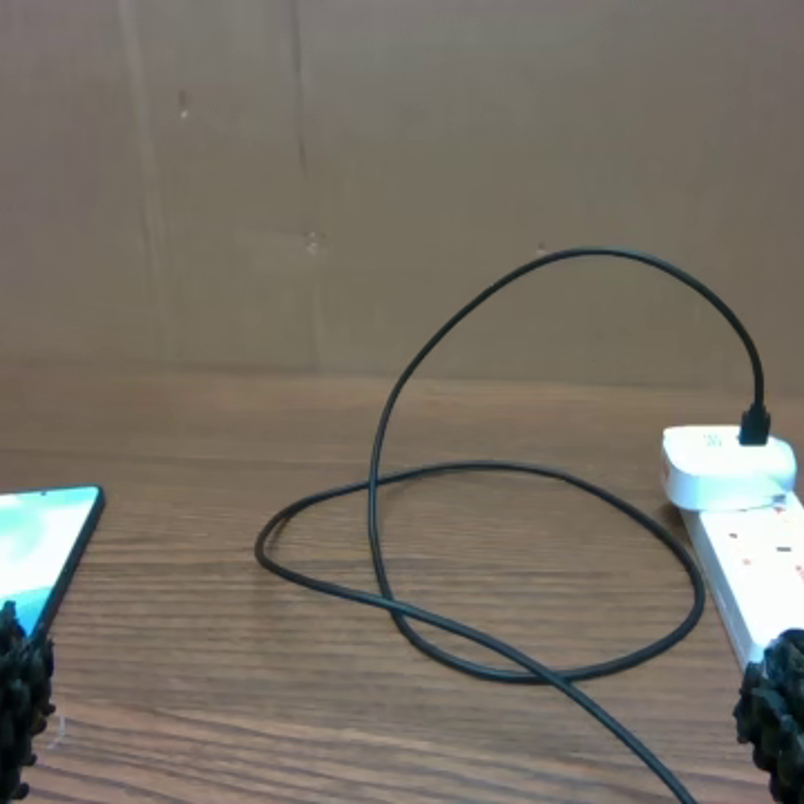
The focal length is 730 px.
From the end effector fingertips to the phone near (16, 548) it is 39.4 cm.
